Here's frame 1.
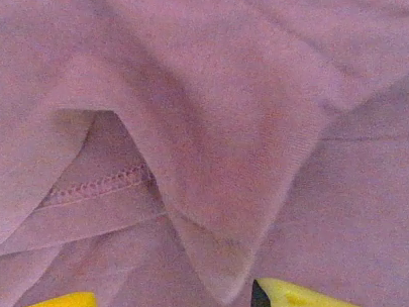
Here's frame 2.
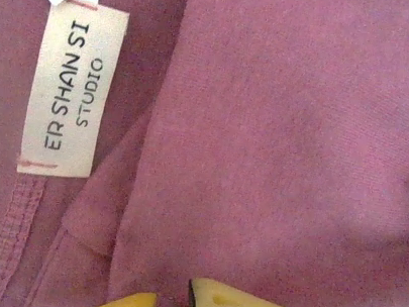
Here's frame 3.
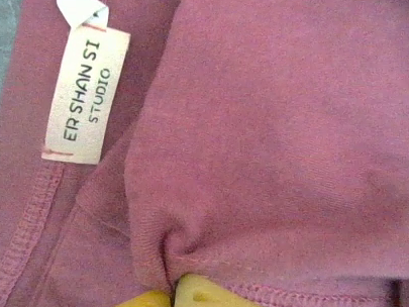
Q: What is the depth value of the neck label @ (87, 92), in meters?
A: 0.111 m
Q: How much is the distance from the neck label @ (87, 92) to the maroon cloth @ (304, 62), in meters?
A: 0.061 m
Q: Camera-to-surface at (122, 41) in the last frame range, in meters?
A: 0.111 m
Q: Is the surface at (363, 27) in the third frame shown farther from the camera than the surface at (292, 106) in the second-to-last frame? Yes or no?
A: Yes
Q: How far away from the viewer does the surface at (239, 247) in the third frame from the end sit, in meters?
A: 0.131 m
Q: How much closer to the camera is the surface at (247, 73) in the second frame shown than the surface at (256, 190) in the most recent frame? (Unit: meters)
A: 0.027 m
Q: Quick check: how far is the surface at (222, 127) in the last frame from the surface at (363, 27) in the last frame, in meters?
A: 0.049 m
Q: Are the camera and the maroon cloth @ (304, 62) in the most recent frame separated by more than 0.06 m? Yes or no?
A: Yes
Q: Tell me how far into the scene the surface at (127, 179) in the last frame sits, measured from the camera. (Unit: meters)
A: 0.104 m
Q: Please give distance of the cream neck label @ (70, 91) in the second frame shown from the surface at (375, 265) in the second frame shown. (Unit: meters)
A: 0.082 m
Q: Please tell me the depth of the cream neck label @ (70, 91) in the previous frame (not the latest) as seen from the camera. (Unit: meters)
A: 0.087 m
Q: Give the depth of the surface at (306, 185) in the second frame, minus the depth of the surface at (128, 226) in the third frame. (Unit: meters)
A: -0.022 m
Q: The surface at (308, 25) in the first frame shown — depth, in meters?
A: 0.135 m
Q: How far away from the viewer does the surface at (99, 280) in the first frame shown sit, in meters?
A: 0.152 m
